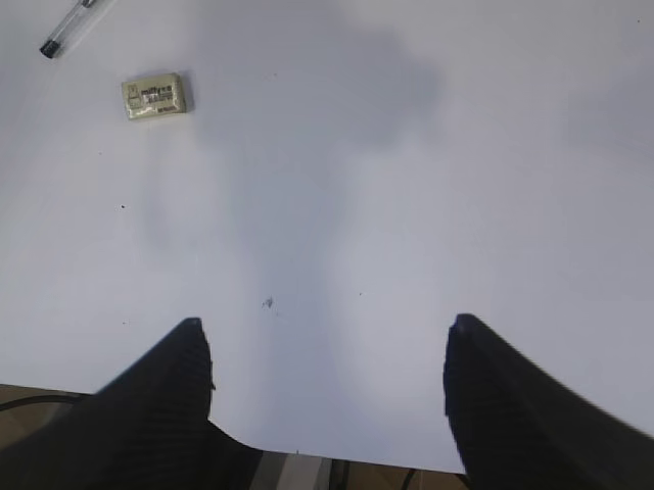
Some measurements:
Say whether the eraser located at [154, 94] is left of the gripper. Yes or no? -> Yes
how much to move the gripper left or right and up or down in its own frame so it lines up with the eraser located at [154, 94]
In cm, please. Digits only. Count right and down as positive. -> (-9.3, -2.3)
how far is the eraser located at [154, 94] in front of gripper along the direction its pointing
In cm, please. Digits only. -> 19.6
